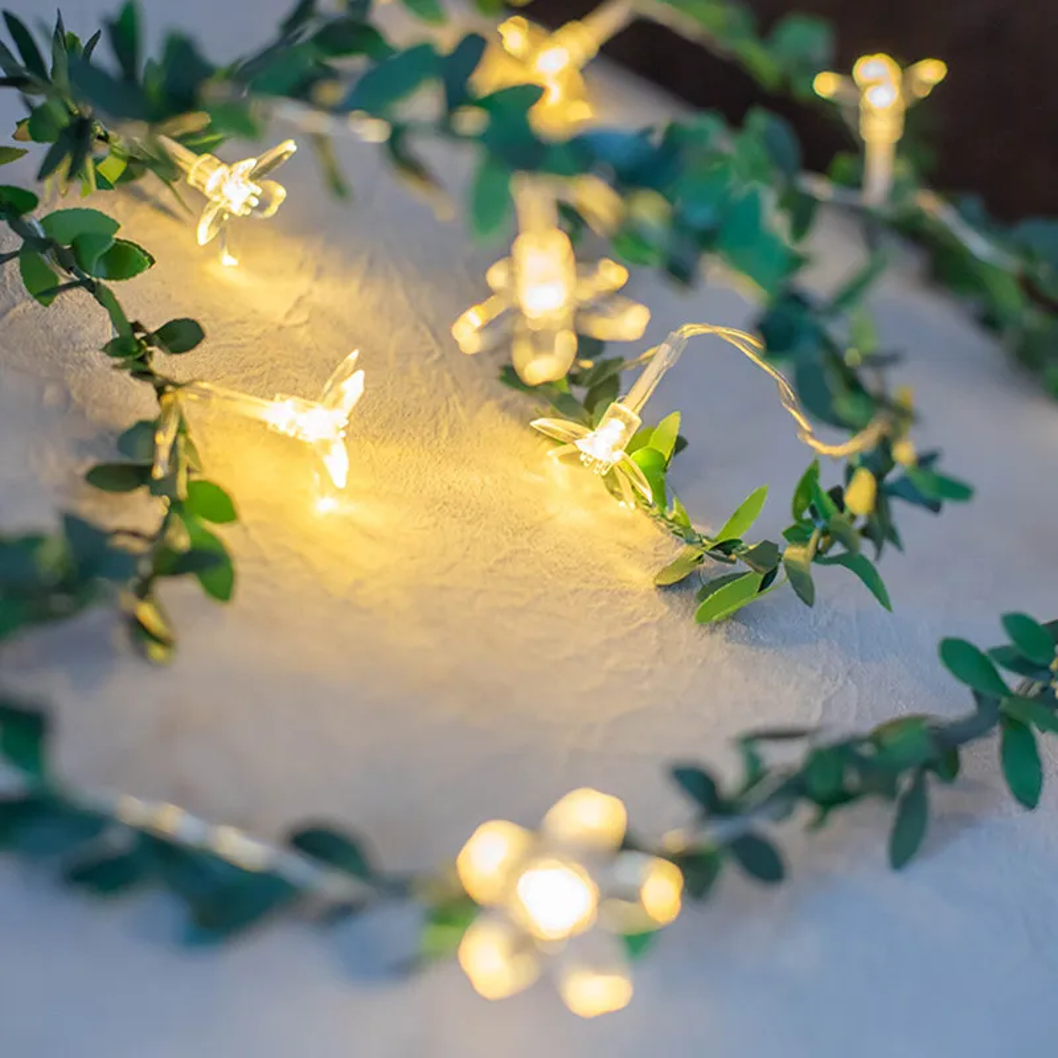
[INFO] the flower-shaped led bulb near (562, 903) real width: 3.0 cm
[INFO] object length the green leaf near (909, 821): 1.6 cm
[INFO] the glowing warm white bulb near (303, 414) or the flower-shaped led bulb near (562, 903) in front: the flower-shaped led bulb
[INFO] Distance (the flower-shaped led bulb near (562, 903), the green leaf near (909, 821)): 6.1 cm
